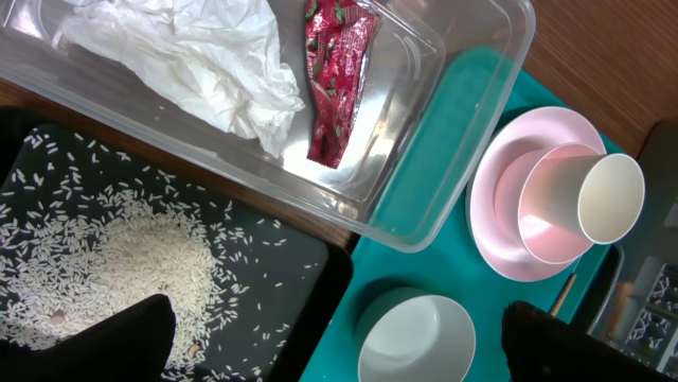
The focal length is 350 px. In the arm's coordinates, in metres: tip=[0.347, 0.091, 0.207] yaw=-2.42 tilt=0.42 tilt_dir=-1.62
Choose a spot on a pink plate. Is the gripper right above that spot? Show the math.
Pink plate: pixel (498, 228)
Where the gripper would land: (267, 196)
Offset right in the image: about 0.241 m
Offset up in the image: about -0.046 m
Image right, in the arm's axes = (cos(yaw), sin(yaw)) = (cos(-2.42), sin(-2.42)) = (-0.751, -0.661)
Image up, in the arm's axes = (-sin(yaw), cos(yaw)) = (0.661, -0.751)
Move = offset right * image right + offset up * image up = 0.241 * (-0.751, -0.661) + (-0.046) * (0.661, -0.751) = (-0.211, -0.125) m
Target = tip + move = (0.347, 0.091) + (-0.211, -0.125) = (0.136, -0.034) m
Length of the move = sqrt((-0.211)^2 + (-0.125)^2) = 0.245 m
Lined up (within 0.02 m)? 0.245 >= 0.02, so no
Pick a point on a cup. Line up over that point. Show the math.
Cup: pixel (608, 196)
Where the gripper would land: (267, 196)
Offset right in the image: about 0.283 m
Offset up in the image: about 0.001 m
Image right, in the arm's axes = (cos(yaw), sin(yaw)) = (cos(-2.42), sin(-2.42)) = (-0.751, -0.661)
Image up, in the arm's axes = (-sin(yaw), cos(yaw)) = (0.661, -0.751)
Move = offset right * image right + offset up * image up = 0.283 * (-0.751, -0.661) + 0.001 * (0.661, -0.751) = (-0.212, -0.188) m
Target = tip + move = (0.347, 0.091) + (-0.212, -0.188) = (0.135, -0.097) m
Length of the move = sqrt((-0.212)^2 + (-0.188)^2) = 0.283 m
Lined up already (within 0.02 m)? 0.283 >= 0.02, so no
